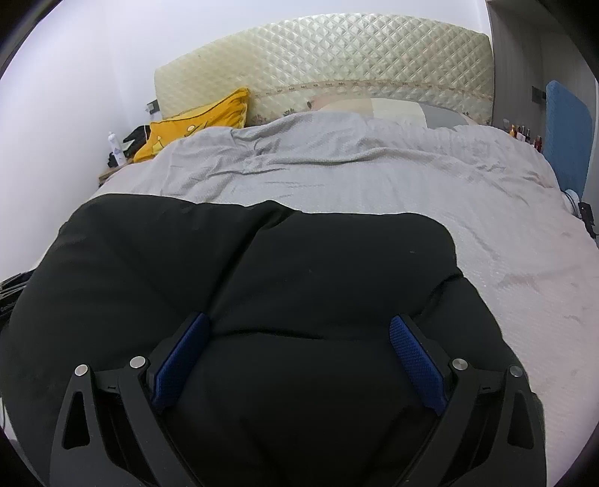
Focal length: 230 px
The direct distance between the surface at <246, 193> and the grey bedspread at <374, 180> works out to 234 millimeters.
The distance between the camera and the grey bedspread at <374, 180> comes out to 373 millimeters.
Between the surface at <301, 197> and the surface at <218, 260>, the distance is 265 millimeters.
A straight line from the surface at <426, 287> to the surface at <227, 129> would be 595 millimeters long.
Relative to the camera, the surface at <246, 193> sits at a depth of 413 millimeters.
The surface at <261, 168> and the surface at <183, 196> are 184 millimeters apart.
